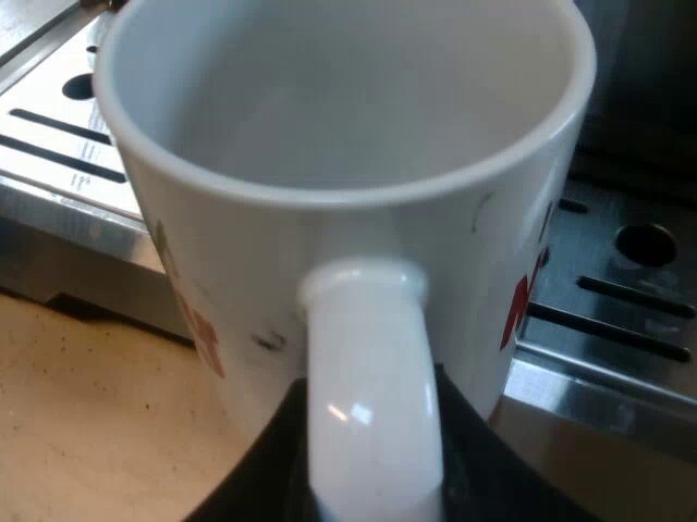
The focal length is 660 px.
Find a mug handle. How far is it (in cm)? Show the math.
Position in the image: (370, 370)
Edges: (307, 394), (436, 388)
Apparent span = √((436 - 307)² + (394 - 388)²) = 129 px
Physical span ≈ 1.7 cm
Depth = focal length × physical span / apparent span = 660 × 1.7 / 129 = 8.7 cm
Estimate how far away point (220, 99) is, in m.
0.152
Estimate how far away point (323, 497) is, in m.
0.076
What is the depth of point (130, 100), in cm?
12.0
